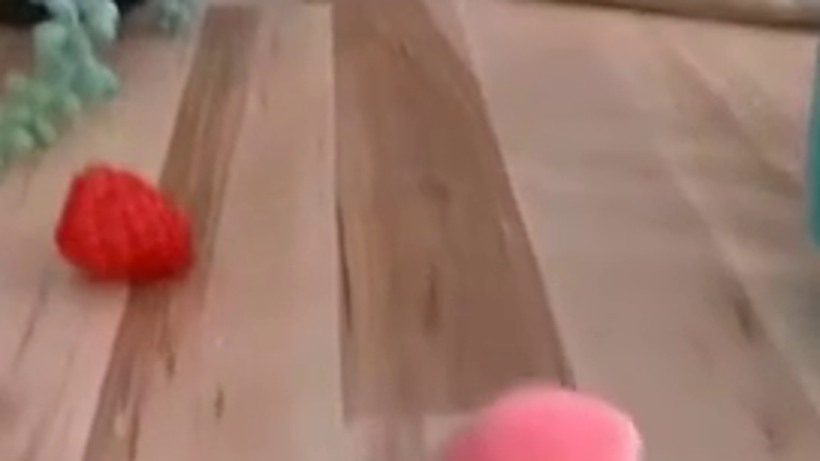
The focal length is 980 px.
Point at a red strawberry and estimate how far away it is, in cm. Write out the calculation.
Position in the image: (122, 233)
Edges: (66, 209), (191, 251)
Size in pixels = sqrt((191 - 66)^2 + (251 - 209)^2) = 132 px
Physical size: about 2.6 cm
Distance from the camera = focal length * physical size / size in pixels = 980 * 2.6 / 132 = 19.3 cm
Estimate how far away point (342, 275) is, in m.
0.211
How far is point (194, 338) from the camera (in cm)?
19.0
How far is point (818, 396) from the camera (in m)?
0.184
